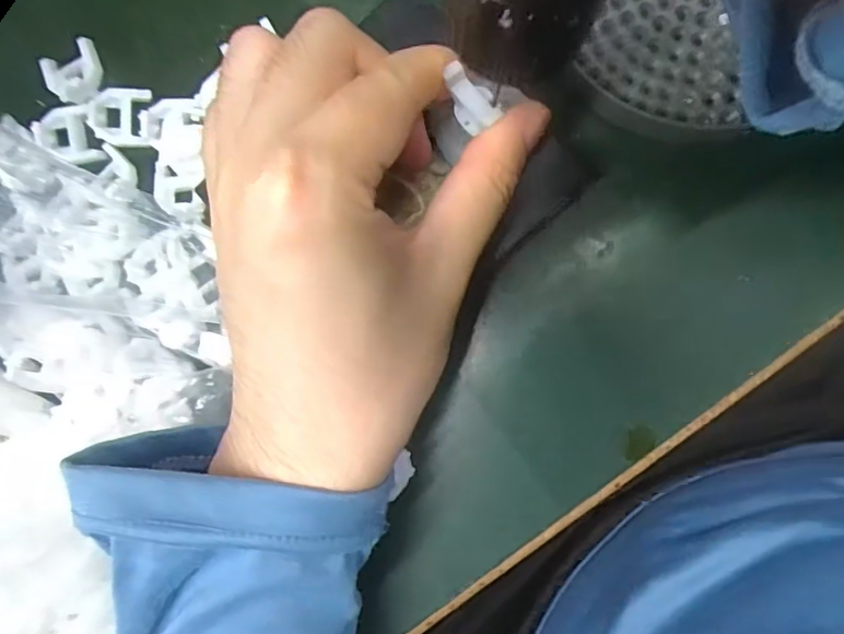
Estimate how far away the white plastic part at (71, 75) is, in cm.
23.8
